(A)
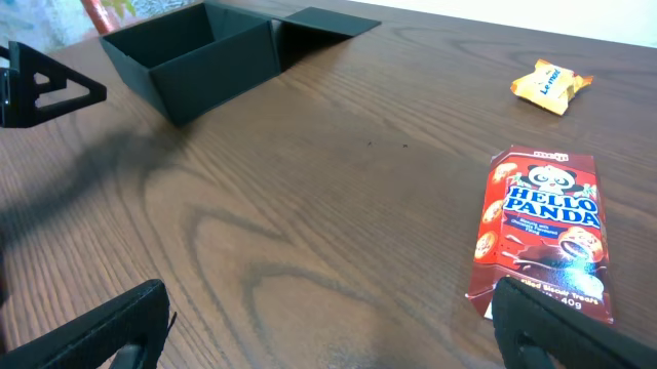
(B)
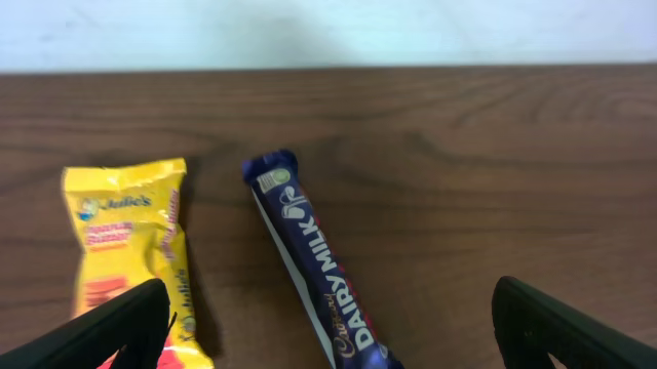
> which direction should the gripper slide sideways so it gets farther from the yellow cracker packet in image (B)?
Right
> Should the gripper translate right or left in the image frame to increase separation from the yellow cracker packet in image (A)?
Left
